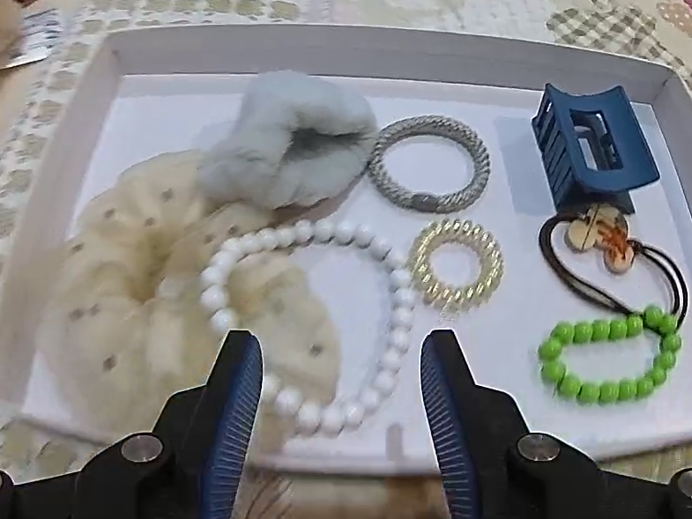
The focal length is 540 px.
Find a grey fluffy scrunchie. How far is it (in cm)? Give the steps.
Position in the image: (321, 126)
Edge pixels: (266, 208), (317, 77)
Size in pixels = √((317 − 266)² + (208 − 77)²) = 141 px
True size ≈ 6.0 cm
Depth = focal length × true size ÷ size in pixels = 540 × 6.0 ÷ 141 = 23.0 cm
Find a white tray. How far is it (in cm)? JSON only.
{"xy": [159, 90], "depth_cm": 29.3}
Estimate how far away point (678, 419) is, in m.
0.20
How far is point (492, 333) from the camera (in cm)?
22.1
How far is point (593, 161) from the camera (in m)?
0.26
